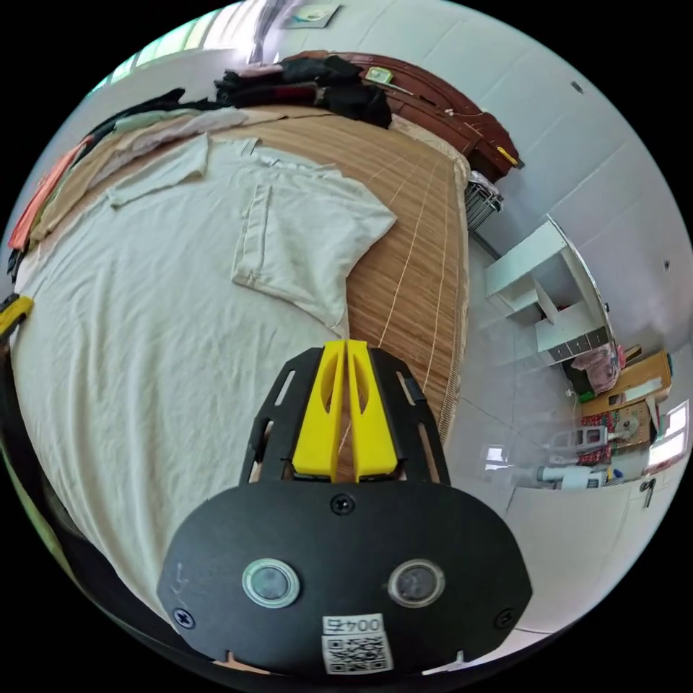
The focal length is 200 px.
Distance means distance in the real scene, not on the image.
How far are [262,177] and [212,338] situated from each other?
1.023ft

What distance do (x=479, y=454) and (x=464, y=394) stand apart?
1.280 feet

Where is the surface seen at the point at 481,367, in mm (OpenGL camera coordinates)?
(853, -101, -1115)

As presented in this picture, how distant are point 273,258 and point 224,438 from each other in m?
0.18

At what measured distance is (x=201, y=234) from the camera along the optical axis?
0.611 feet

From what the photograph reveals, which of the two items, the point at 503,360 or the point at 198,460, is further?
the point at 503,360

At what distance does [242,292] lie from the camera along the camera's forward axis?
18.2 centimetres

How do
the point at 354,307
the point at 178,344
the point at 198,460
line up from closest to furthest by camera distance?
the point at 198,460, the point at 178,344, the point at 354,307

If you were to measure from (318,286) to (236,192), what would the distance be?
0.23 meters

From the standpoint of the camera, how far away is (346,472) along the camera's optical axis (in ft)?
0.53

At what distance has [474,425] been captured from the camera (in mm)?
969

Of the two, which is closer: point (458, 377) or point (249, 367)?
point (249, 367)

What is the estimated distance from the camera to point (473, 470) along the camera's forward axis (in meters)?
0.90

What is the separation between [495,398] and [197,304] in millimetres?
1500

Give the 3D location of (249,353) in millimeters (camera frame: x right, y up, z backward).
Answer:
(-86, -1, -164)

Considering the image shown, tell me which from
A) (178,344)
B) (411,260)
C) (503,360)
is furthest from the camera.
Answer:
(503,360)

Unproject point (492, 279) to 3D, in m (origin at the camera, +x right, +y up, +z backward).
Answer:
(1.179, 0.586, -1.329)

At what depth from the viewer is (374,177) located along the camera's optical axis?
366 millimetres

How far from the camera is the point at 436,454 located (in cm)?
6.2

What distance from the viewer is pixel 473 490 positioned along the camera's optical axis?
2.821 feet

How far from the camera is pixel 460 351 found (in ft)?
0.87

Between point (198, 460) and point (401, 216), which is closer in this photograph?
point (198, 460)

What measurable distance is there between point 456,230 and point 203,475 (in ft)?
2.00
